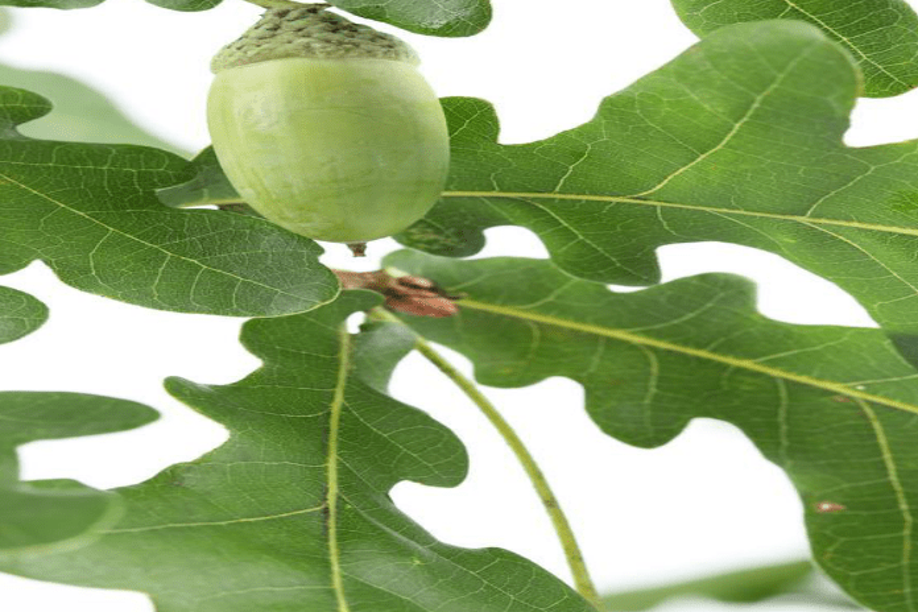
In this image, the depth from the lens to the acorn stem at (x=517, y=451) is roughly 19.3 cm.
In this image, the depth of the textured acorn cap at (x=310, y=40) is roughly 16.1 cm.
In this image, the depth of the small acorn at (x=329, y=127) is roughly 15.8 cm.
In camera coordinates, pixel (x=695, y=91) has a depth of 15.7 cm.
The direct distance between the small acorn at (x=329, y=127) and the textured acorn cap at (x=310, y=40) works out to 0.8 cm.
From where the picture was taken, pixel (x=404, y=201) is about 16.0 cm away.
